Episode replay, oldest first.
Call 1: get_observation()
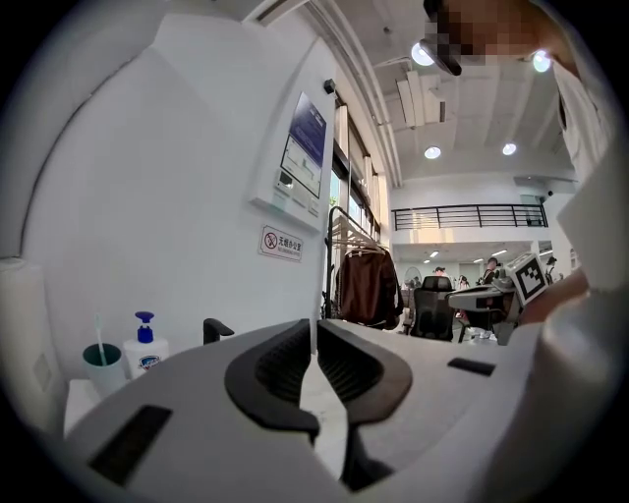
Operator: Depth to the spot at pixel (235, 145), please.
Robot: It's roughly 0.429 meters from the lens.
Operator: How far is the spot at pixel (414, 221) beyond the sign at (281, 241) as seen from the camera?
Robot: 4.007 meters more distance.
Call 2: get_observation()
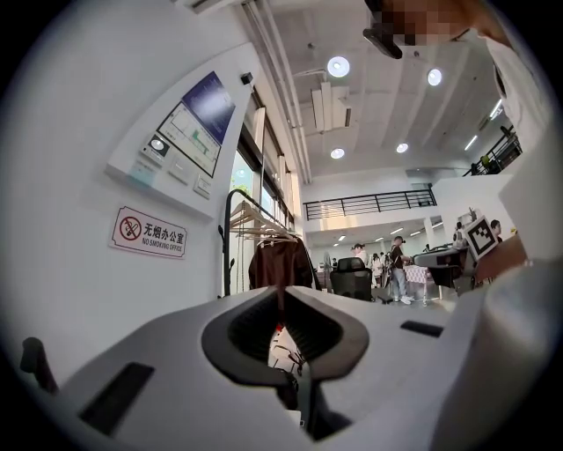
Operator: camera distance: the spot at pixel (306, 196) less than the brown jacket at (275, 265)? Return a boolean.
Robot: False
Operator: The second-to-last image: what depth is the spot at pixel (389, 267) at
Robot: 1.177 meters.
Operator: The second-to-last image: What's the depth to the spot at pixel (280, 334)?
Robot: Approximately 0.082 meters.
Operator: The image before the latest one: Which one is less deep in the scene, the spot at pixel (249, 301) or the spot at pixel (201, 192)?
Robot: The spot at pixel (201, 192) is closer to the camera.
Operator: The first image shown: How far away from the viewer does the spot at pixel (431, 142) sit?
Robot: I'd say 3.388 meters.
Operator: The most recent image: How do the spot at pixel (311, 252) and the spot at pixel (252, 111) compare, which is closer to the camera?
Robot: The spot at pixel (252, 111).
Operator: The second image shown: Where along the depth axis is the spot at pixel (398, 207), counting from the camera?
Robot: I'd say 4.439 meters.
